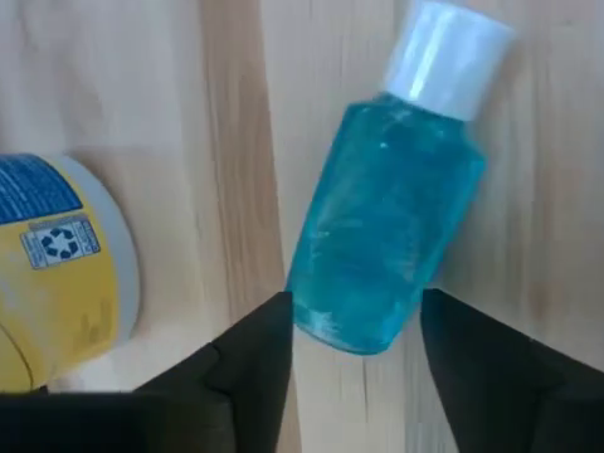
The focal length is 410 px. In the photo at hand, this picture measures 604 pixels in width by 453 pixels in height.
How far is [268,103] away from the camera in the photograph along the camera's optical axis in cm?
13.1

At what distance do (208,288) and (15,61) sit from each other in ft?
0.535

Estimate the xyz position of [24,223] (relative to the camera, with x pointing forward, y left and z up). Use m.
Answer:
(0.161, 0.106, 0.001)

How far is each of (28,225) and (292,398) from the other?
12.1 cm

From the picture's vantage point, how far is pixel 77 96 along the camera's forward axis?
192 millimetres

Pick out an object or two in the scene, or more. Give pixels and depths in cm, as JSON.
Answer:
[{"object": "small teal tube", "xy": [385, 215], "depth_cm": 9.4}, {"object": "yellow jar", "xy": [6, 272], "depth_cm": 15.1}]

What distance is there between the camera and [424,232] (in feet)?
0.307

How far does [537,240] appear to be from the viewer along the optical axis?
9.4cm

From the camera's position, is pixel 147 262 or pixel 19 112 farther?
pixel 19 112

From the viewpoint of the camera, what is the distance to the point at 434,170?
8.9 centimetres

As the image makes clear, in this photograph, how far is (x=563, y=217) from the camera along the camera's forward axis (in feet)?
0.295

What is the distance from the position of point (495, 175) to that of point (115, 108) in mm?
155

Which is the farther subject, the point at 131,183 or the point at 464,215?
the point at 131,183

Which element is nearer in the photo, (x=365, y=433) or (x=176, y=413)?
(x=176, y=413)

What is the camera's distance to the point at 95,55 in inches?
7.01

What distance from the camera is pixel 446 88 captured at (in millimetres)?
83

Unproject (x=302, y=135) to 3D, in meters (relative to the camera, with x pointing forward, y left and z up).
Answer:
(0.126, 0.000, 0.028)
